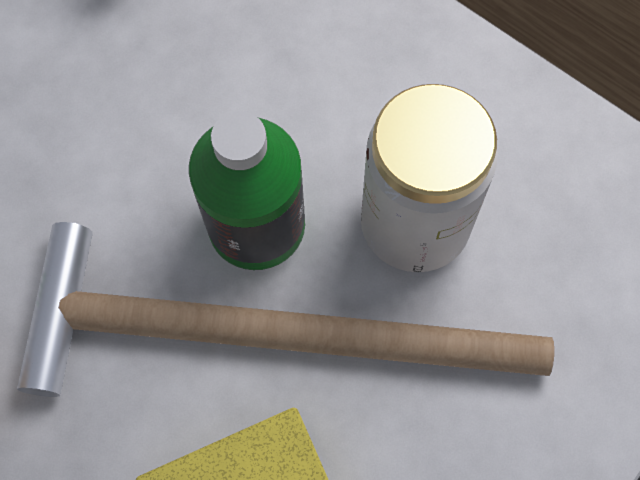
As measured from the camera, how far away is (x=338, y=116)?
67.3 centimetres

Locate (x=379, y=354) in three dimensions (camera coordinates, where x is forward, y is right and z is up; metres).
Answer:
(0.593, 0.037, -0.072)

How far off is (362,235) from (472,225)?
0.277 ft

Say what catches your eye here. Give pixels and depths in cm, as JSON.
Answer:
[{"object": "jar", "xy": [426, 176], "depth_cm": 51.3}, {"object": "bottle", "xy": [249, 190], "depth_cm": 53.6}]

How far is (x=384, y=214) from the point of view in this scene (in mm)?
558

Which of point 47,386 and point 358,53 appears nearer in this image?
point 47,386

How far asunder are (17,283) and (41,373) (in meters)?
0.078

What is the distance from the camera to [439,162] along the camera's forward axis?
0.516 m

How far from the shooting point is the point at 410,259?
1.978 feet

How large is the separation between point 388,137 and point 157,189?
0.662ft

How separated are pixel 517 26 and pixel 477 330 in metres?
0.527

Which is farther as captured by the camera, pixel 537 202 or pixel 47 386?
pixel 537 202

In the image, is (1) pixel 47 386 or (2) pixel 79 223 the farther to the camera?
(2) pixel 79 223

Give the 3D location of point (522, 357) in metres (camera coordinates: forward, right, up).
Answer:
(0.586, 0.126, -0.073)

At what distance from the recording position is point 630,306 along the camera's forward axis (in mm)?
622

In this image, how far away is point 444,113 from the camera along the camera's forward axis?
52.6 centimetres

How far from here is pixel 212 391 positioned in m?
0.605

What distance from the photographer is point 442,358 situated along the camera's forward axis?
1.936ft
